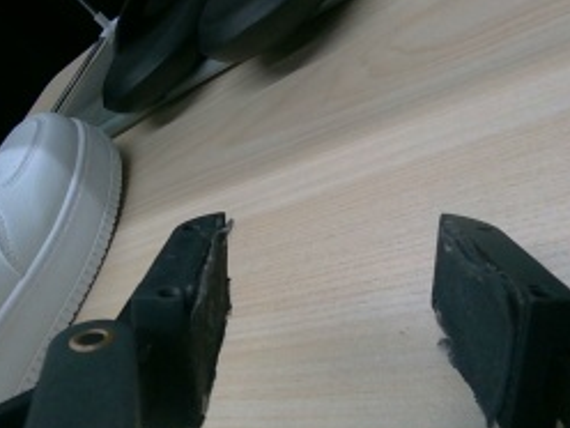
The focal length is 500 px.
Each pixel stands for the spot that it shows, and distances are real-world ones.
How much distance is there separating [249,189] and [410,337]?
0.11m

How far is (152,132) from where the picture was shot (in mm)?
323

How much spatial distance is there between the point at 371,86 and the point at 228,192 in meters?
0.07

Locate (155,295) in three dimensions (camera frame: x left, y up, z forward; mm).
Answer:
(19, -12, 73)

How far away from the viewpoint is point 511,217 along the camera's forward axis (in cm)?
12.5

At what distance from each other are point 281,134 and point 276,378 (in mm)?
111

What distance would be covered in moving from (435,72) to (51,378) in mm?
157

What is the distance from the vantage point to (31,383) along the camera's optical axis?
227mm

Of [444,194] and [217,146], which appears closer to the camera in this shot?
[444,194]

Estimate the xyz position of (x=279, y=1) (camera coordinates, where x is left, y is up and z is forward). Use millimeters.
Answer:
(2, 91, 215)

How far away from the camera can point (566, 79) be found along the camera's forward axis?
0.14 meters

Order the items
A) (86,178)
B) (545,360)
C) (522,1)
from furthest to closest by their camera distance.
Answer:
(86,178) > (522,1) > (545,360)

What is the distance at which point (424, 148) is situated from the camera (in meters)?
0.16

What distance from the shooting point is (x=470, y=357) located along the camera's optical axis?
85 mm

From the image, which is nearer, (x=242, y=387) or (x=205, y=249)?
(x=205, y=249)

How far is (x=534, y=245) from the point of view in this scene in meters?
0.12

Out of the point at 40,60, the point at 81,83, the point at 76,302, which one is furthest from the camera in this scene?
the point at 40,60

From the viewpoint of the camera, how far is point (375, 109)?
0.18 m

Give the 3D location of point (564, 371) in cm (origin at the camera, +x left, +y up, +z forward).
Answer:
(-3.9, -2.2, 6.9)

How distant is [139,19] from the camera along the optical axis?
1.210 ft

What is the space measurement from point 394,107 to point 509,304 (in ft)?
0.39

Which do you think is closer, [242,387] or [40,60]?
[242,387]
